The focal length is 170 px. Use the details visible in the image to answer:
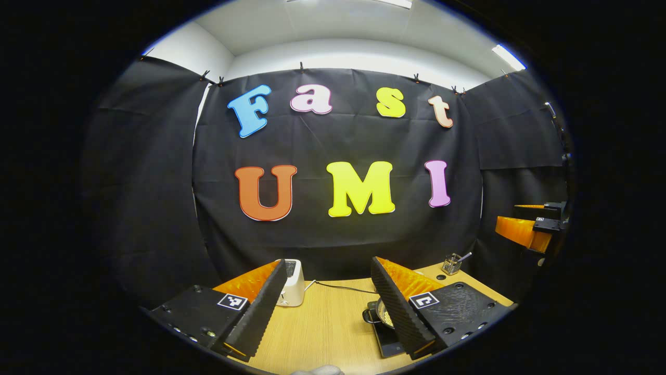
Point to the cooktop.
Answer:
(387, 343)

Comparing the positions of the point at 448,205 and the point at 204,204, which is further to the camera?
the point at 448,205

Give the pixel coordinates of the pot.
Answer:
[382,313]

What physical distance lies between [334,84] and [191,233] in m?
1.219

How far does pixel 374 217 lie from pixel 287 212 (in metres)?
0.411

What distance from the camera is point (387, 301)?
3.41 inches

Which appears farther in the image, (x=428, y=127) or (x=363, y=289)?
(x=428, y=127)

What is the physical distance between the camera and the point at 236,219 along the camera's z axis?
0.703 metres

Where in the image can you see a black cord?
[341, 286]

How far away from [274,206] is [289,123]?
0.474 m

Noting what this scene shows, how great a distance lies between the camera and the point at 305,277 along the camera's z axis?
2.346ft

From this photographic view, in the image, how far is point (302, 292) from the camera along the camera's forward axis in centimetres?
51.8

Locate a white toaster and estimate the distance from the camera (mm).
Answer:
[292, 282], 461 mm

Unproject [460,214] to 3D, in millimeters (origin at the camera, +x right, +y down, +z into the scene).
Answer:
(803, 173, 801)

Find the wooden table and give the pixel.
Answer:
(325,328)

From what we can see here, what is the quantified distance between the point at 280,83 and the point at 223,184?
28.98 inches

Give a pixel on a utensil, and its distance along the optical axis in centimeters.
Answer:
[453, 263], 54.0 centimeters

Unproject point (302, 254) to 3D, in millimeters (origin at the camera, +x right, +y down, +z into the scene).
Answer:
(-138, 346, 725)

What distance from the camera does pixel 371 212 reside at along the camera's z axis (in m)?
0.766

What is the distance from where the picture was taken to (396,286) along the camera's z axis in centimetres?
8.5

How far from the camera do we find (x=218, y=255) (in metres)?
0.681

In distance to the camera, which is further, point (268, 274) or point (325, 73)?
point (325, 73)

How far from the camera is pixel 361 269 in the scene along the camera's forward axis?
0.744m
